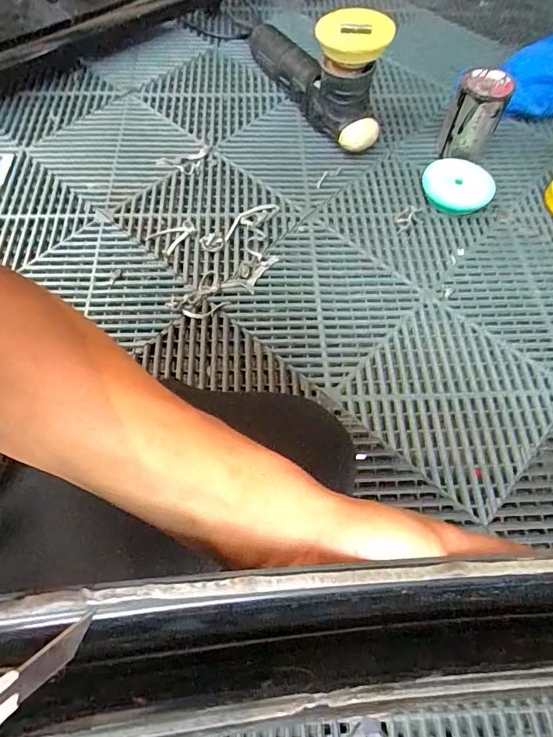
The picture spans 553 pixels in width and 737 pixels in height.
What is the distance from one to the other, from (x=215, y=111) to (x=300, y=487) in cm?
75.2

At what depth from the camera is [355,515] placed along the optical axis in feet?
0.63

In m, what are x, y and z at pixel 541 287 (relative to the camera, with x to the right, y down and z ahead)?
(0.346, -0.105, 0.578)

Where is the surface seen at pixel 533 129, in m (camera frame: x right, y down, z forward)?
(0.419, -0.390, 0.725)

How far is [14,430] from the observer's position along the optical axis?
219 mm

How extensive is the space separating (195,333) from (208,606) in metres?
0.40

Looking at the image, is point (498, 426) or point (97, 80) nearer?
point (498, 426)

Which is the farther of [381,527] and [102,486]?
[102,486]

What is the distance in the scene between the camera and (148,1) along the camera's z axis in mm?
844

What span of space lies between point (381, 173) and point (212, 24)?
1.623 feet

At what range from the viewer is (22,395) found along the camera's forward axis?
0.711 ft

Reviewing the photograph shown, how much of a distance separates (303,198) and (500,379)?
363 millimetres

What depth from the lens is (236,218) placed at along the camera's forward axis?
60.7cm

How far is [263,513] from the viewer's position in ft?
0.66

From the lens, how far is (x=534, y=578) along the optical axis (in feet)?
0.63

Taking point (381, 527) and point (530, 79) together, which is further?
point (530, 79)

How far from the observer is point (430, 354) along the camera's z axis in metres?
0.53

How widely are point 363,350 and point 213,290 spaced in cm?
19.8

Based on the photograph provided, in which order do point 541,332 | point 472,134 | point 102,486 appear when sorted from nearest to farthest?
point 102,486, point 541,332, point 472,134

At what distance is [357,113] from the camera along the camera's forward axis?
643 mm

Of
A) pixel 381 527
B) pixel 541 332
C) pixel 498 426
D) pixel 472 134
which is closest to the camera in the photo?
pixel 381 527

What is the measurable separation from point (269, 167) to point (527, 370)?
461 millimetres

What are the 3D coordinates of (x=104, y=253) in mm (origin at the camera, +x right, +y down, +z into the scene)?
(-224, -150, 579)
